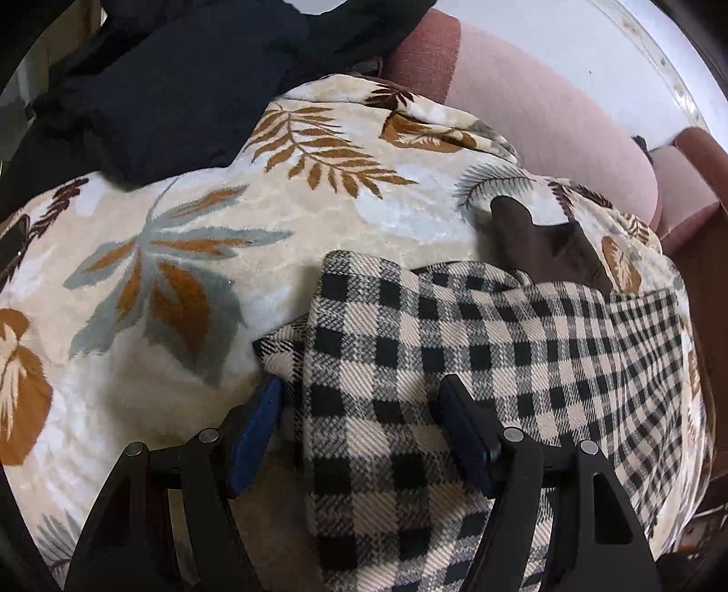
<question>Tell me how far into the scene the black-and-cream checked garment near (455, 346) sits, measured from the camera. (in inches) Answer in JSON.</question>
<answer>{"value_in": 5.3}</answer>
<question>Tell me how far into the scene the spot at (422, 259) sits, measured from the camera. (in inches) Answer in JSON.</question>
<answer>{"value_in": 7.5}</answer>
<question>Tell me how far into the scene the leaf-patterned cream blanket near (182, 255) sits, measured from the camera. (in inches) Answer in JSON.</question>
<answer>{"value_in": 5.3}</answer>
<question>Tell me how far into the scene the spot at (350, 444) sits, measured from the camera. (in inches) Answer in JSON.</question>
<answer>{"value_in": 3.5}</answer>
